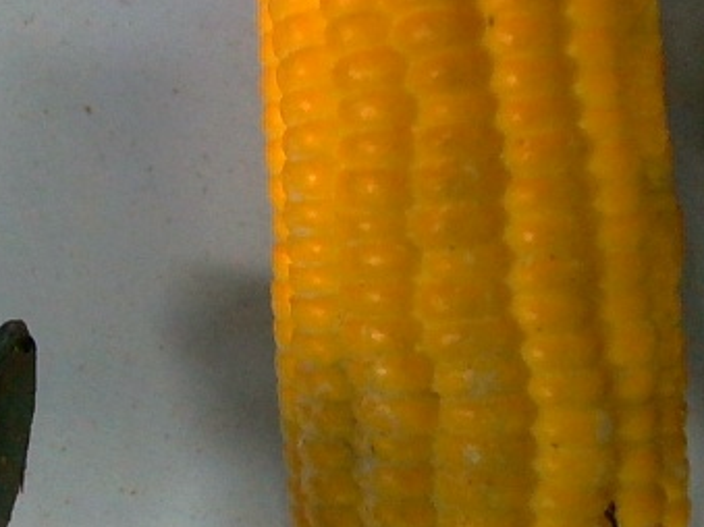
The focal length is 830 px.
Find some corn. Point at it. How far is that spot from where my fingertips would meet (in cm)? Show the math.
Where the fingertips would meet: at (370, 340), depth ≈ 10.0 cm
Corn: at (478, 326), depth ≈ 8.6 cm
Forward = object depth - fingertip depth = 8.6 - 10.0 = -1.4 cm
Right of the fingertips ≈ 1.0 cm
Down from the fingertips ≈ -0.5 cm
Total distance = √(forward² + right² + down²) = √((-1.4)² + 1.0² + (-0.5)²) = 1.8 cm
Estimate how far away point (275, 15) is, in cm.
10.0
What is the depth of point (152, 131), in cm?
13.2
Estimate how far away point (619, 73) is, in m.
0.09
